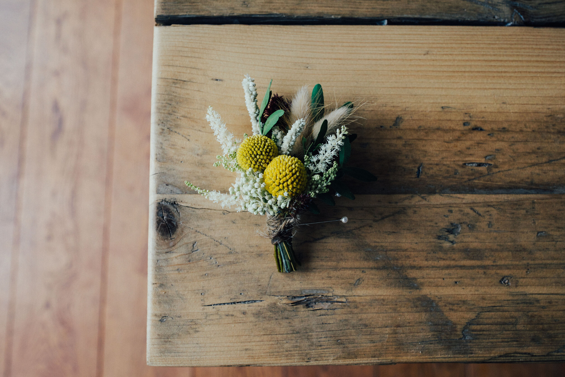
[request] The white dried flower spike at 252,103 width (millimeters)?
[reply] Best guess: 8 mm.
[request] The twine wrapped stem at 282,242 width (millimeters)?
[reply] Best guess: 14 mm.
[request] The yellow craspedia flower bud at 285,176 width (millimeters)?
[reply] Best guess: 25 mm.
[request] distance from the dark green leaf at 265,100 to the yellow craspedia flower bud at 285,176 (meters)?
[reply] roughly 0.057 m
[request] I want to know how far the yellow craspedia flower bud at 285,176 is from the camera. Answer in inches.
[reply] 8.6 in, roughly.
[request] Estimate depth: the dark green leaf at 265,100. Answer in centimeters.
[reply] Close to 24.3 cm.
